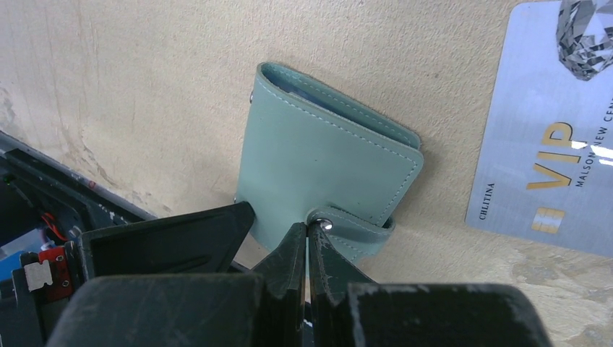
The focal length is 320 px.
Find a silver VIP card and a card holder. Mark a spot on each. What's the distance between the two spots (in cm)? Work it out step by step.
Silver VIP card: pixel (541, 195), depth: about 11.6 cm
Card holder: pixel (332, 159), depth: about 13.0 cm
Difference in the image plane: about 7.8 cm
Depth difference = 13.0 - 11.6 = 1.4 cm
Total distance = sqrt(difference in the image plane^2 + depth difference^2) = sqrt(7.8^2 + 1.4^2) = 7.9 cm
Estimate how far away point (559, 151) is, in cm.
10.6
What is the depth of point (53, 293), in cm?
11.7
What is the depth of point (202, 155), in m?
0.195
